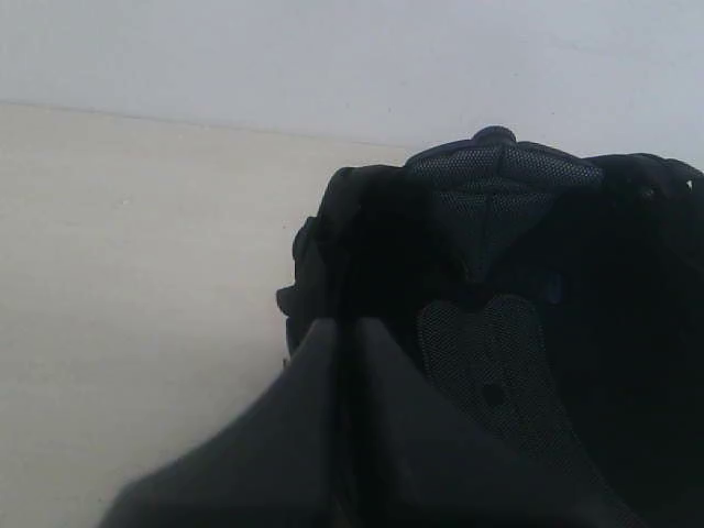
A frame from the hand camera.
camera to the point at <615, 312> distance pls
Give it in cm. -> 30.3 centimetres
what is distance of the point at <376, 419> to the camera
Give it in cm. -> 7.8 centimetres
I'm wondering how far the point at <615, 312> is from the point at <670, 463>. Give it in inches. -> 3.1 inches
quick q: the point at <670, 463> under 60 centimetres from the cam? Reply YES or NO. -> YES
